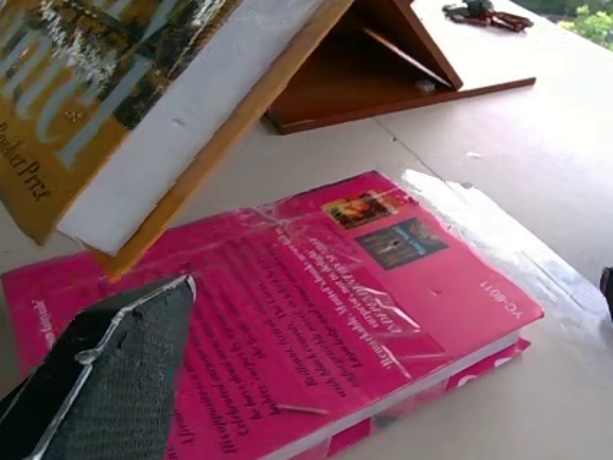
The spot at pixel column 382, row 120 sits 49.9 centimetres from the camera.
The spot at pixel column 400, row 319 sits 25.1 centimetres from the camera.
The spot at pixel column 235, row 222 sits 29.9 centimetres from the camera.
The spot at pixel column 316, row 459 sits 23.0 centimetres from the camera.
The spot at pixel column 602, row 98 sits 58.2 centimetres from the camera.
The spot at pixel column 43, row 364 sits 7.0 centimetres from the camera.
